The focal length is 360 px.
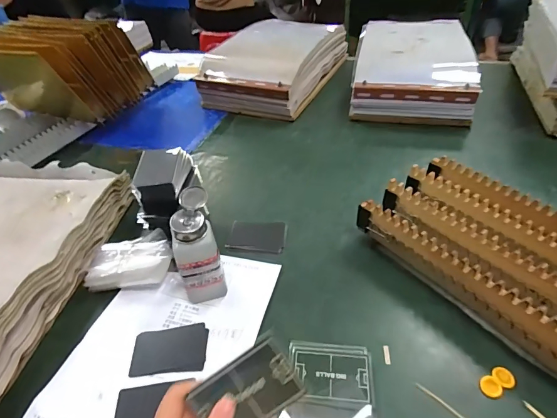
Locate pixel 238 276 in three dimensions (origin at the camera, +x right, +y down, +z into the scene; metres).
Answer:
(-0.058, 0.096, 0.512)

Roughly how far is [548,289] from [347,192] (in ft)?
1.04

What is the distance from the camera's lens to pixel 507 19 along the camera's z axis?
2168 mm

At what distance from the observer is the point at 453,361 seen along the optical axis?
399 millimetres

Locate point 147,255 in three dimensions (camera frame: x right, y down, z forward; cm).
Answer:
(-18.8, 6.7, 51.2)

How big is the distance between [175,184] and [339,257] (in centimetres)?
25.6

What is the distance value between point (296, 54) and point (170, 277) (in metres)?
0.62

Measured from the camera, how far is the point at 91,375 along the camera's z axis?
0.41 metres

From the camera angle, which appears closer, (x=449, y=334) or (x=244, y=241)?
(x=449, y=334)

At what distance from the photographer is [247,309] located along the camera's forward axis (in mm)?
468

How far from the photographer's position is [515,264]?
420 mm

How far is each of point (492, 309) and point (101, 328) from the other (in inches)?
18.58

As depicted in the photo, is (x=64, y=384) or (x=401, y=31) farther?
(x=401, y=31)

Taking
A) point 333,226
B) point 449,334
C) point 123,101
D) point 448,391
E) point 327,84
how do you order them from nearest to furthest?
point 448,391
point 449,334
point 333,226
point 123,101
point 327,84

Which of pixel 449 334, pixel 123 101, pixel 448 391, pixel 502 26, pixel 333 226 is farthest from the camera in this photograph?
pixel 502 26

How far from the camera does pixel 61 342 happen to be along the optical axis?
0.45 meters

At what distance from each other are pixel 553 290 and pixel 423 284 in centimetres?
13.7

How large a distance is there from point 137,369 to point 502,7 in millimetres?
2701

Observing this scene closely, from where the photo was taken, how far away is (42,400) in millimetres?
393

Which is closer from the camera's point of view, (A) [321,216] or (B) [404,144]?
(A) [321,216]

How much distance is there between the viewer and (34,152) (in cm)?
77.5

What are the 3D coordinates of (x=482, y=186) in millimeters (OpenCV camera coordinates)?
(297, -32, 521)

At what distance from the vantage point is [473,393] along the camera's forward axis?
1.229ft
